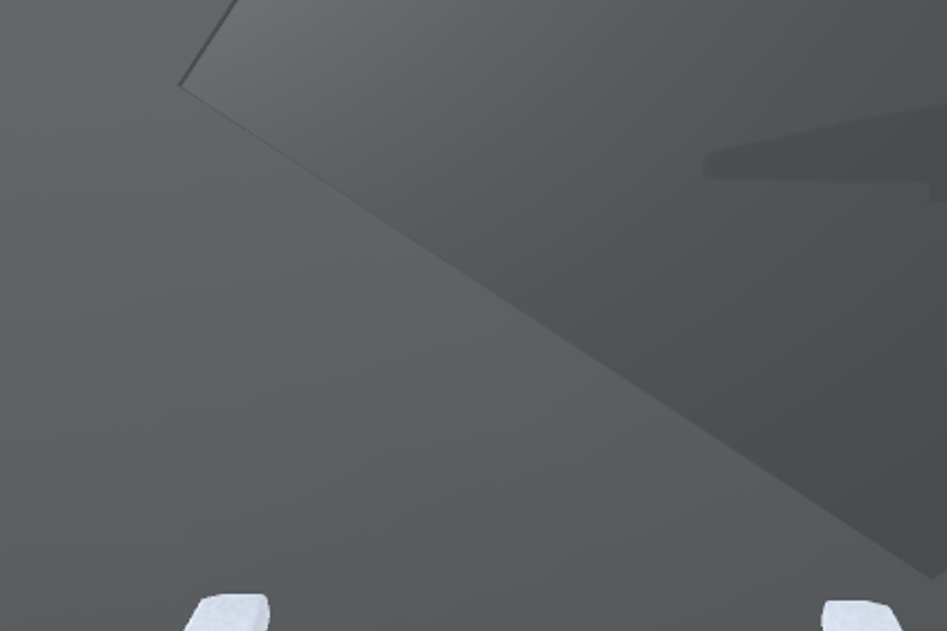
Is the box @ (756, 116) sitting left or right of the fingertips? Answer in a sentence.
For alignment with the box @ (756, 116), the direction of travel is right.
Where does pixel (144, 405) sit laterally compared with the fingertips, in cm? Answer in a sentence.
I need to move sideways to line up with pixel (144, 405), and the move is 14 cm left.
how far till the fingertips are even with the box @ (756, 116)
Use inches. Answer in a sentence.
The approach-axis offset between the TCP and the box @ (756, 116) is 4 in.
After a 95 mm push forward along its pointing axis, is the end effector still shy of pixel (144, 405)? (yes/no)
yes
